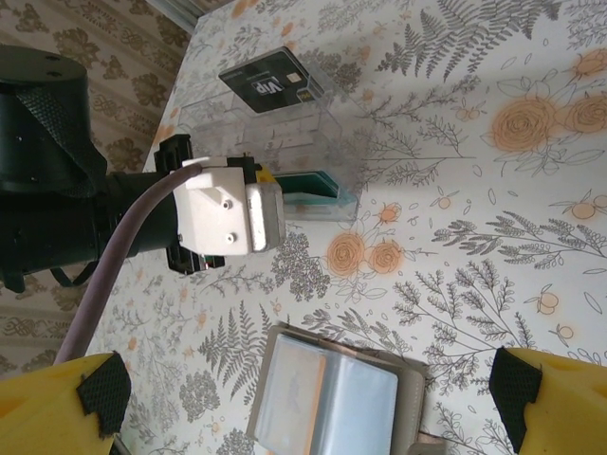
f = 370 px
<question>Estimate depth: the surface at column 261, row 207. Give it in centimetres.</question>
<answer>21.4</answer>
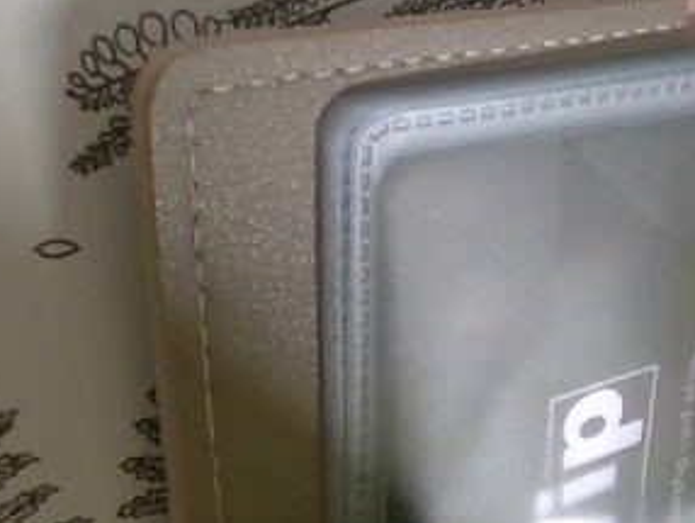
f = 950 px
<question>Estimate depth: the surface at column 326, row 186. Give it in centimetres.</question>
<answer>7.9</answer>
